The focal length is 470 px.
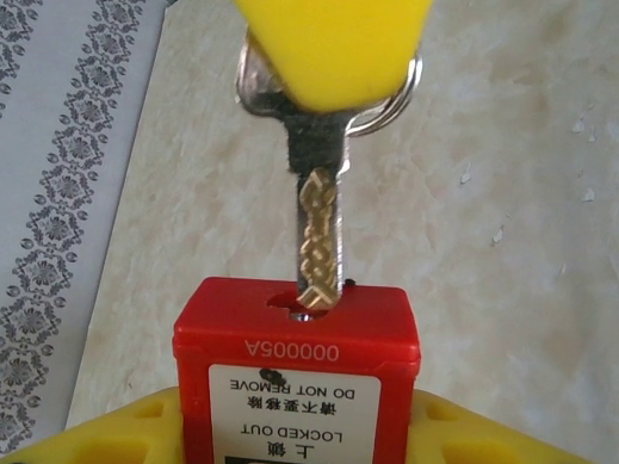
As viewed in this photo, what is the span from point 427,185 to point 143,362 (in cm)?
34.6

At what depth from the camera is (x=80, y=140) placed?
0.633 meters

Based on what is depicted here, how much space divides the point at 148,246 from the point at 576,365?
462mm

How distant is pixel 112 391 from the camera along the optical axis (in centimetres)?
50.7

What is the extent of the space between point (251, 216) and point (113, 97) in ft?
1.214

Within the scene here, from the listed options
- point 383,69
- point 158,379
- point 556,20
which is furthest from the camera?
point 158,379

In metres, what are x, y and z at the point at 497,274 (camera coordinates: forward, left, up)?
(0.295, -0.117, -0.027)

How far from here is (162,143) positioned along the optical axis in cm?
62.9

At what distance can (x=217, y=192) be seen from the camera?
511mm

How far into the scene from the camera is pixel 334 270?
75mm

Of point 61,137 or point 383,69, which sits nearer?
point 383,69

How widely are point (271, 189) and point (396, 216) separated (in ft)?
0.483

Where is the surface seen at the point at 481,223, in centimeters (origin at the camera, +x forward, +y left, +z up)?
(31.4, -11.3, 0.5)

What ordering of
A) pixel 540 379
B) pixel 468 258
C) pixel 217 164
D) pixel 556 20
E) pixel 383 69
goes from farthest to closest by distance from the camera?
pixel 217 164
pixel 556 20
pixel 468 258
pixel 540 379
pixel 383 69

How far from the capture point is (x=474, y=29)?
1.226ft

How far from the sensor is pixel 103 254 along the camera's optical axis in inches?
24.75

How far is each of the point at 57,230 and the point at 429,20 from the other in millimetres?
495

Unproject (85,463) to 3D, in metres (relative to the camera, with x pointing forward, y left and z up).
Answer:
(0.068, 0.034, -0.035)

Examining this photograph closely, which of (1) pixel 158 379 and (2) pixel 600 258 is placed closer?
(2) pixel 600 258

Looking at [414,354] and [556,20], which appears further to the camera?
[556,20]

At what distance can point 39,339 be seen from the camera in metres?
0.547

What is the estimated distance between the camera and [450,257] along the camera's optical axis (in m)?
0.319

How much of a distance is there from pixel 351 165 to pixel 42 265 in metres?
0.413
